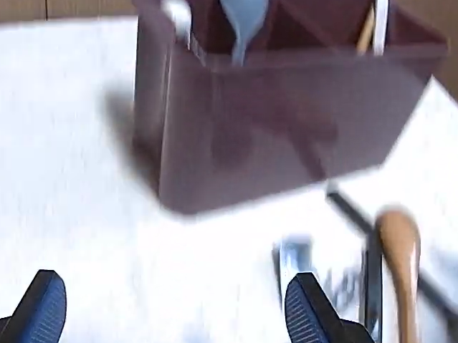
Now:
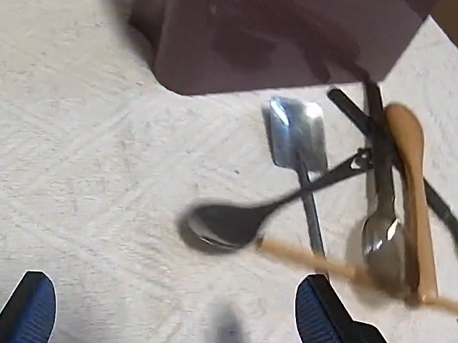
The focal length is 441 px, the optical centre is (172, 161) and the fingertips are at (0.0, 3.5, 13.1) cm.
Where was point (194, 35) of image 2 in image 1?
[191, 161]
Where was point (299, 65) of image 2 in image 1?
[295, 168]
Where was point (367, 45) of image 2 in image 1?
[360, 140]
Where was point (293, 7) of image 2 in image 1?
[281, 128]
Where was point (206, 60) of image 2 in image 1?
[204, 180]
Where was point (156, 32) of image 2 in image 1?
[157, 158]
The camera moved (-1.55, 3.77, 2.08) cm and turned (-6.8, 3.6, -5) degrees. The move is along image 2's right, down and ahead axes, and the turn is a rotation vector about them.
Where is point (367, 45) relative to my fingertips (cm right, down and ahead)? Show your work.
Same point in image 1: (360, 140)
Lens distortion: too large to triangulate
Estimated depth ≈ 24.5 cm
Right of the camera ≈ 11.9 cm
Down from the camera ≈ -7.1 cm
From the fingertips = (right, down, depth) - fingertips = (11.9, -7.1, 24.5) - (0.0, 3.5, 13.1) = (11.9, -10.6, 11.4) cm
Between the fingers? no
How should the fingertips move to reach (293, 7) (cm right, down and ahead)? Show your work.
Same point in image 1: (281, 128)
Lens distortion: too large to triangulate
Estimated depth ≈ 19.9 cm
Right of the camera ≈ 5.9 cm
Down from the camera ≈ -7.5 cm
From the fingertips = (right, down, depth) - fingertips = (5.9, -7.5, 19.9) - (0.0, 3.5, 13.1) = (5.9, -11.0, 6.8) cm
Between the fingers? no
